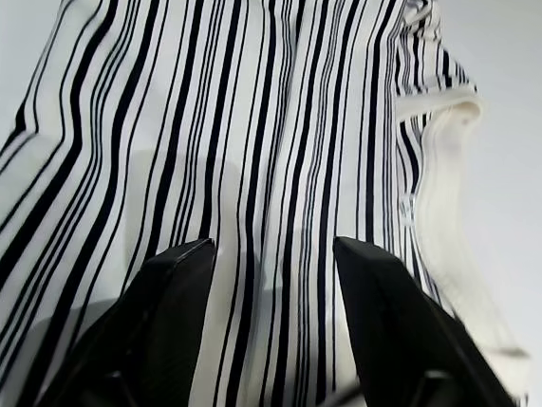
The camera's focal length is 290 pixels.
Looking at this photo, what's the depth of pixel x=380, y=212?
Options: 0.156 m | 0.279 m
0.156 m
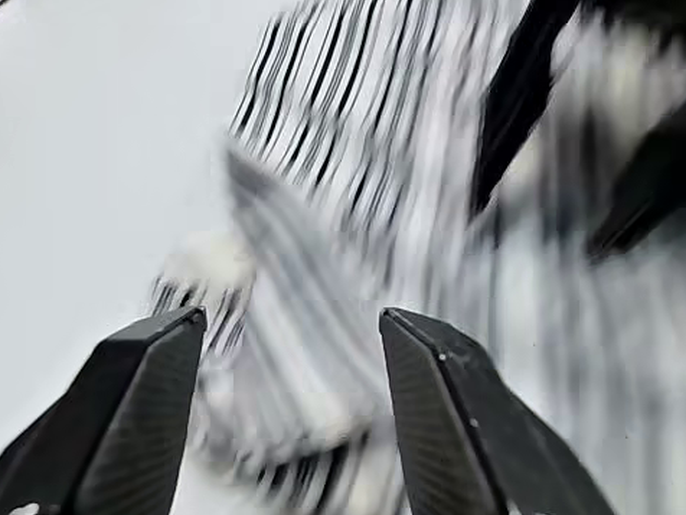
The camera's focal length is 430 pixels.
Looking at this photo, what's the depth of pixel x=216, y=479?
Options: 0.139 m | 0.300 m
0.139 m
